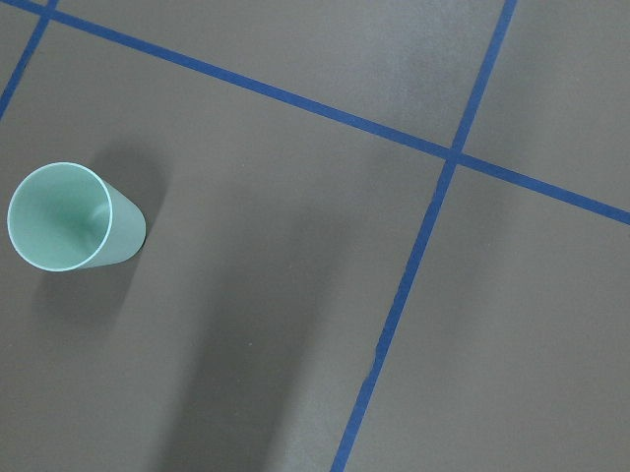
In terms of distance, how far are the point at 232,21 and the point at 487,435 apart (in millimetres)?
426

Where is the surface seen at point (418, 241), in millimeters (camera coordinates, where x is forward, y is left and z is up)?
(391, -89, -6)

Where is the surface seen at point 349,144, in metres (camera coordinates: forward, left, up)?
(0.404, -0.031, 0.080)

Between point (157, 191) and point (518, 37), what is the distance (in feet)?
1.156

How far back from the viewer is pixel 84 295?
397 millimetres

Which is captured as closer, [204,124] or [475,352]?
[475,352]

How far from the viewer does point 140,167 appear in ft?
1.342

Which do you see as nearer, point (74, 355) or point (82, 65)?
point (74, 355)

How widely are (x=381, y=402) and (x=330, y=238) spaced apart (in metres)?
0.144

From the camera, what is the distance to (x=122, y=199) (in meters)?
0.359

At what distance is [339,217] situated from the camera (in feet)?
1.300

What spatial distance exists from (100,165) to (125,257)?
93 millimetres

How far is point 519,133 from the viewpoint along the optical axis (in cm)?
39.9

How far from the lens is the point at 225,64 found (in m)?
0.417

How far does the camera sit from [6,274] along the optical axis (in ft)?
1.319

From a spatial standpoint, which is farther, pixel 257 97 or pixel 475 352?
pixel 257 97

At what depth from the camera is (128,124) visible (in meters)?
0.414

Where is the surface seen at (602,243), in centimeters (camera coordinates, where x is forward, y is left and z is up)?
(38.5, -24.4, -0.8)

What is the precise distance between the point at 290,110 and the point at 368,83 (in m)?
0.074

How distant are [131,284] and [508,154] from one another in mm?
349

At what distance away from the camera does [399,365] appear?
0.379 metres
